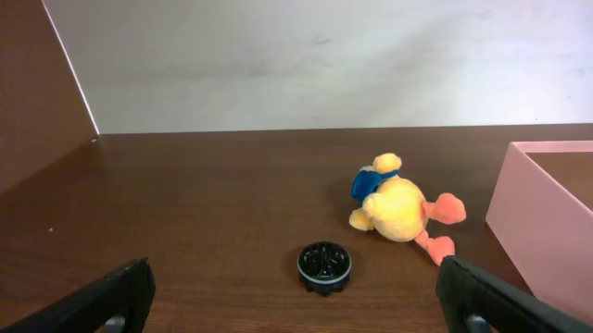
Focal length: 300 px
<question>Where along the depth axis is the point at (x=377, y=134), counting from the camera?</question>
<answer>about 23.0 inches</answer>
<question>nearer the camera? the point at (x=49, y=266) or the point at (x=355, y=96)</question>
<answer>the point at (x=49, y=266)</answer>
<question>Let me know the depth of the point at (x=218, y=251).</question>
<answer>about 13.5 inches</answer>
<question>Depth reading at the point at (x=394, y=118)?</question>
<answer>about 23.6 inches</answer>
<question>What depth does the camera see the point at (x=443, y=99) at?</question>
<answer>about 22.4 inches</answer>
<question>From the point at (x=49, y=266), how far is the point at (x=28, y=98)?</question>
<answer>about 14.3 inches</answer>
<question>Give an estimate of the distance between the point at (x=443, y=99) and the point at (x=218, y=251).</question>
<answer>about 19.2 inches</answer>
